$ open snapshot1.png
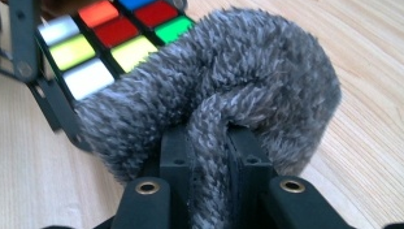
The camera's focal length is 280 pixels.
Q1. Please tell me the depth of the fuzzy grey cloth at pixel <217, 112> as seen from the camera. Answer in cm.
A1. 8.8

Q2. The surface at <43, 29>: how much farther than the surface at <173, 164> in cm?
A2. 4.5

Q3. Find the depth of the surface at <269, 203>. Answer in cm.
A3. 6.9

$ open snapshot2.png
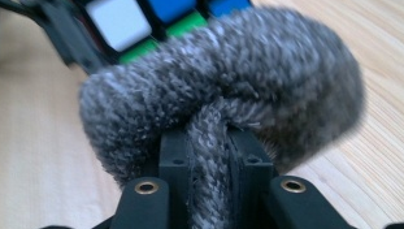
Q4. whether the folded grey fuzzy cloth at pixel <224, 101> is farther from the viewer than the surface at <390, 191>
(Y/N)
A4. N

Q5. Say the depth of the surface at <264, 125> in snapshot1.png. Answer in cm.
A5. 9.6

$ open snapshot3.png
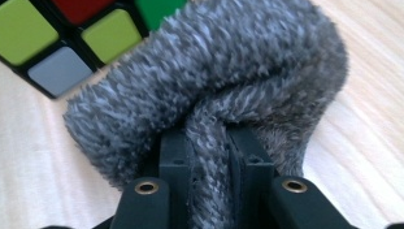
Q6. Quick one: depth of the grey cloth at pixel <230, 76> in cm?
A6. 8.5

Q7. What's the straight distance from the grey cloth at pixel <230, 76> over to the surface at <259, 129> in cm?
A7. 2.3

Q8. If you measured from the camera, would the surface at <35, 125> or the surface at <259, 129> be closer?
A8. surface at <259, 129>

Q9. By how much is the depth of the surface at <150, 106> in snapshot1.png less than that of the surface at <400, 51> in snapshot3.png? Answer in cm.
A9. 11.7

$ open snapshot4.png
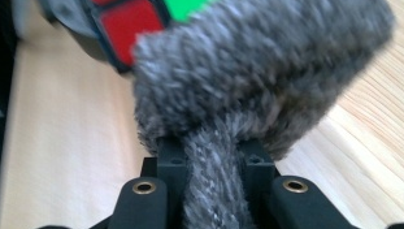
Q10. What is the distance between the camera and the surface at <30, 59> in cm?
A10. 26.2

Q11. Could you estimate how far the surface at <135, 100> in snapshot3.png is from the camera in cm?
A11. 8.2

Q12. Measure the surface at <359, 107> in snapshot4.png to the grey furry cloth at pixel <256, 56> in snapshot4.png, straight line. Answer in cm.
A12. 18.3

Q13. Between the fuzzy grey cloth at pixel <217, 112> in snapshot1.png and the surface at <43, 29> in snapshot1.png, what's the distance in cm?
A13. 8.8

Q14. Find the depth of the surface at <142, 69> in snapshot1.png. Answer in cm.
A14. 8.2

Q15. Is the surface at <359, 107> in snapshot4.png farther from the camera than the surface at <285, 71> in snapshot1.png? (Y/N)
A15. Y

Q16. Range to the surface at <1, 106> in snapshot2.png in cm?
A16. 24.2

